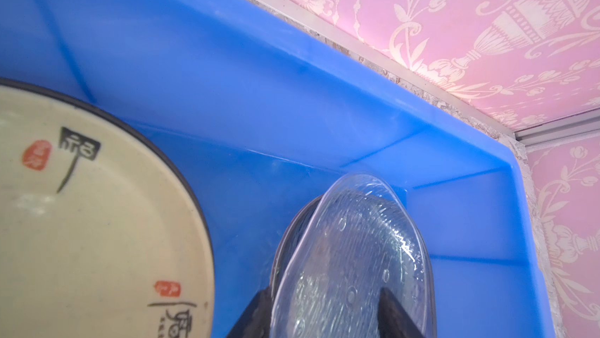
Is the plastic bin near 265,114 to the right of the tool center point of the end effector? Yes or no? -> no
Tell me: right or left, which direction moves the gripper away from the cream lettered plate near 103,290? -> right
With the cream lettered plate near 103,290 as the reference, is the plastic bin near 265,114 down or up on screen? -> up
